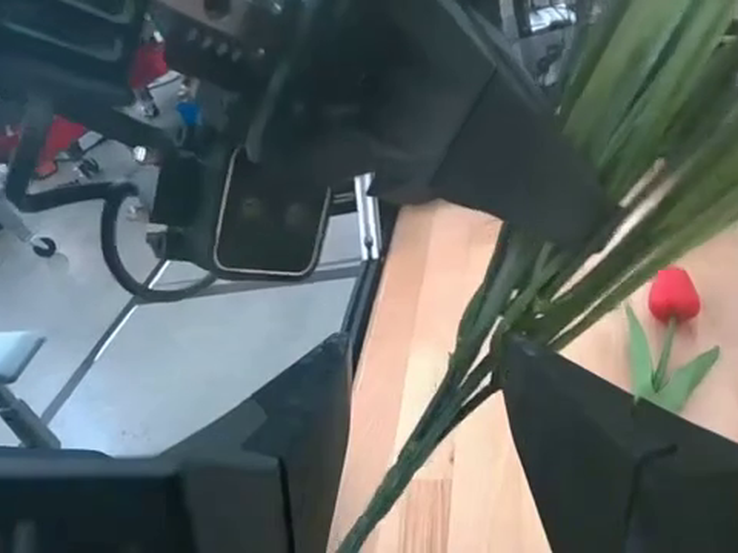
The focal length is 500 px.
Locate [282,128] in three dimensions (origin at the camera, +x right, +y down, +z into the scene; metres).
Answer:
(-0.020, -0.035, 0.118)

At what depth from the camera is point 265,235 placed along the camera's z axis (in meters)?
0.164

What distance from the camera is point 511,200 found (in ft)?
0.347

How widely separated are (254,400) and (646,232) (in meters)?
0.082

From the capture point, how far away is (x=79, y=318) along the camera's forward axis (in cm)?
236.2

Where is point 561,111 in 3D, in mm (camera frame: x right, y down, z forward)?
(40, -34, 100)

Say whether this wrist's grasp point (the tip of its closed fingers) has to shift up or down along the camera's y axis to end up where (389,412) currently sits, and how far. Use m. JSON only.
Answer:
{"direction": "down", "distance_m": 0.091}

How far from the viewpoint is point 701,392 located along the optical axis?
32.3 centimetres

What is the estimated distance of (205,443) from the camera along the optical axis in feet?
0.202

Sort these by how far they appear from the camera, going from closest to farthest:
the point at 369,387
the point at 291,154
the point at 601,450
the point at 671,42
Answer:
the point at 601,450 → the point at 671,42 → the point at 291,154 → the point at 369,387

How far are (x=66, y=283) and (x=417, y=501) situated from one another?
287.5cm

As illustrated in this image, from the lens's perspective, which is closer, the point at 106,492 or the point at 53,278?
the point at 106,492

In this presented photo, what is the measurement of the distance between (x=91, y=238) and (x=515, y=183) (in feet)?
11.190

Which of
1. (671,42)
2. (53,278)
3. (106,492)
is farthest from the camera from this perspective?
(53,278)

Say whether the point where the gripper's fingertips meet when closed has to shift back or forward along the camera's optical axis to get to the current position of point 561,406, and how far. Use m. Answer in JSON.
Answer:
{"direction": "back", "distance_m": 0.031}

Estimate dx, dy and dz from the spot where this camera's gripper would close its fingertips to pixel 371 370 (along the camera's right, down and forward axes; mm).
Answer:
(-12, 65, 330)

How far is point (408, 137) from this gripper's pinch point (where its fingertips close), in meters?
0.050

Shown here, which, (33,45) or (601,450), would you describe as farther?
(33,45)

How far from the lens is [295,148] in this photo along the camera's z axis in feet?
0.404

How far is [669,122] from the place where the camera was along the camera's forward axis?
0.302 ft

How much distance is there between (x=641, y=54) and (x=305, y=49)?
0.068 meters

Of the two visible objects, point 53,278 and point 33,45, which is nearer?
point 33,45

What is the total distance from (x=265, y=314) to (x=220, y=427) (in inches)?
73.99

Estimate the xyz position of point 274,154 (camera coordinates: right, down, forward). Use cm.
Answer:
(-2.3, -3.0, 12.3)

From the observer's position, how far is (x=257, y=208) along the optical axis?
160 millimetres

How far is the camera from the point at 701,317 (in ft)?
1.200

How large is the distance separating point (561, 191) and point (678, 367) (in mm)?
307
